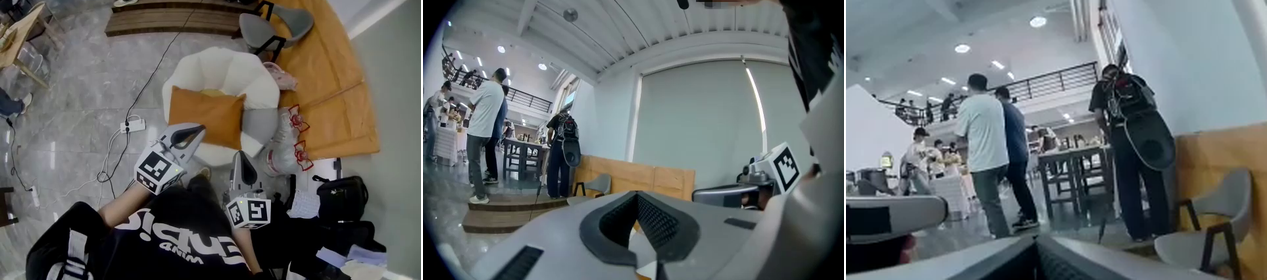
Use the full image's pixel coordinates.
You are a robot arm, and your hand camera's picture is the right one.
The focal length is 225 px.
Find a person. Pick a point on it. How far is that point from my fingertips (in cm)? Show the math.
Where the fingertips would meet: at (1018, 231), depth ≈ 10.7 cm
Person: at (984, 141), depth ≈ 187.5 cm
Ahead = object depth - fingertip depth = 187.5 - 10.7 = 176.8 cm
Right of the fingertips ≈ -39.7 cm
Down from the fingertips ≈ 8.4 cm
Straight-line distance = √(ahead² + right² + down²) = √(176.8² + (-39.7)² + 8.4²) = 181.4 cm
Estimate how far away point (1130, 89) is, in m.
1.70
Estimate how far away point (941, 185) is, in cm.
323.9
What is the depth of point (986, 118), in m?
1.90
